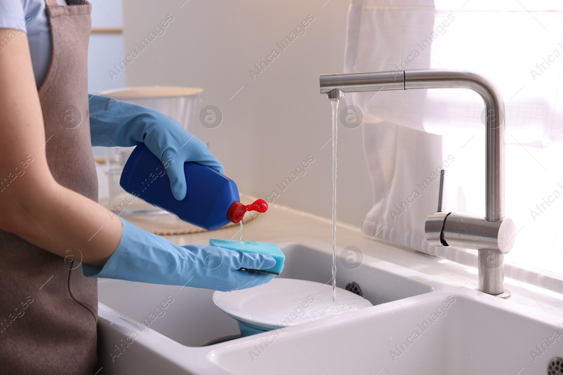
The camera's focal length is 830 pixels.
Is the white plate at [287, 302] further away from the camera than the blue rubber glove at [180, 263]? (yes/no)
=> Yes
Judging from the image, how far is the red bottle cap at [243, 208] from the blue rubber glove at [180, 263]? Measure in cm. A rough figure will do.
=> Approx. 14cm
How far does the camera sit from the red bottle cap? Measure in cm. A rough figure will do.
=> Approx. 112cm
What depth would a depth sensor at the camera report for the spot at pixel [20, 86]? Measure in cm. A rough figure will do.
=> Approx. 87cm
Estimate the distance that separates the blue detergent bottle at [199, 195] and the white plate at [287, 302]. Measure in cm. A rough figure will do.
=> Approx. 26cm
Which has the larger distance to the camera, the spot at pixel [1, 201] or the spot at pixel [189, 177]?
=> The spot at pixel [189, 177]
